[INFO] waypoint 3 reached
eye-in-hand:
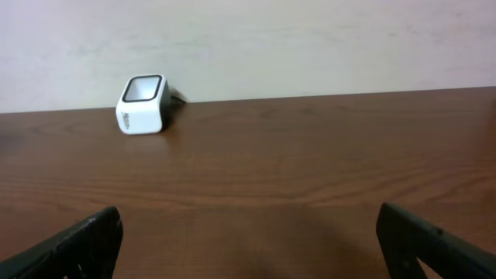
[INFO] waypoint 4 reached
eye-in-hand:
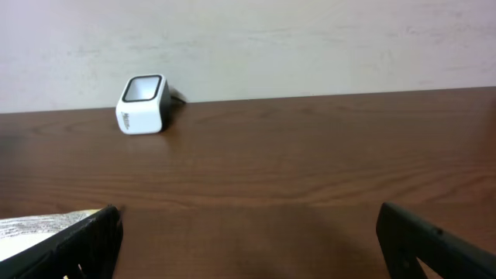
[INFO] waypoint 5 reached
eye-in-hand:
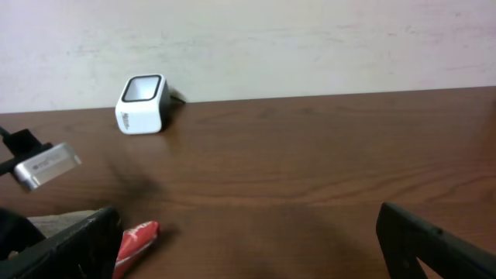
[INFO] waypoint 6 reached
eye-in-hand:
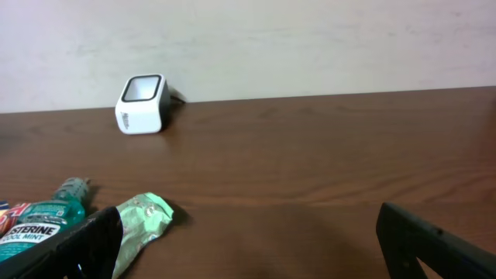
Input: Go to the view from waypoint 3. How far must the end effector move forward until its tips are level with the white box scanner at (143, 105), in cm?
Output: Approximately 37.4 centimeters.
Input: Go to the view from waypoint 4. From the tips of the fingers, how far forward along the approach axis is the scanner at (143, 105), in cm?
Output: Approximately 37.4 centimeters.
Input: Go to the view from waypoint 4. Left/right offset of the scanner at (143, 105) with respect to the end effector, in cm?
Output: 19.1 centimeters left.
